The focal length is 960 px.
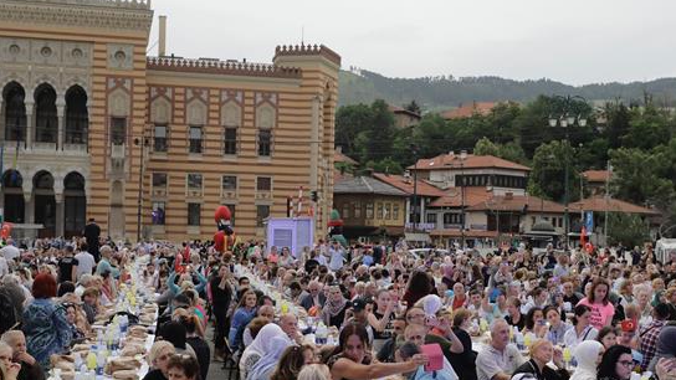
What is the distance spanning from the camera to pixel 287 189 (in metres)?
52.9

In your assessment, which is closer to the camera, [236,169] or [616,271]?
[616,271]

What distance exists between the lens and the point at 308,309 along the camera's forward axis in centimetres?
1708

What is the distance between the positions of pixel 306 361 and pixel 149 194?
44.1 m

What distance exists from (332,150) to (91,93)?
47.1 ft

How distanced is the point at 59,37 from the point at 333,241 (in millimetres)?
18592

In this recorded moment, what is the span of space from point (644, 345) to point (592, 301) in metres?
3.00

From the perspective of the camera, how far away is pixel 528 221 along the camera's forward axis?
3109 inches

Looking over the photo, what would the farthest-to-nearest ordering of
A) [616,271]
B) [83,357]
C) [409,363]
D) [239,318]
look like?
[616,271] > [239,318] > [83,357] > [409,363]

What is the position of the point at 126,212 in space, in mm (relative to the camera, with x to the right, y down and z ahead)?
(-10887, 1190, 49550)

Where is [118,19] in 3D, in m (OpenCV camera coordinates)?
(-11.07, -8.62, 49.11)

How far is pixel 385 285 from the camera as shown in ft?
62.8

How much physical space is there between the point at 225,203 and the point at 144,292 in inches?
1225

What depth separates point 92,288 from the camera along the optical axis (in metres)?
15.9

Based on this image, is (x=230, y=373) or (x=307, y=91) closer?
(x=230, y=373)

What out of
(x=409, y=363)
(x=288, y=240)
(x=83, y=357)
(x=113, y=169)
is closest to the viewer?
(x=409, y=363)

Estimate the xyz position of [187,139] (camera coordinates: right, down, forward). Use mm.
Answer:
(-8110, -2694, 51916)

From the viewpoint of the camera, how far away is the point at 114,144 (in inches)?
1949

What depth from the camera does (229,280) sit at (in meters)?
18.7

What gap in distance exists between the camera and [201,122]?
52.1 m

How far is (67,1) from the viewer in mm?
48458

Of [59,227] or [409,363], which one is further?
[59,227]

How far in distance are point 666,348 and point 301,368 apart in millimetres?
4460
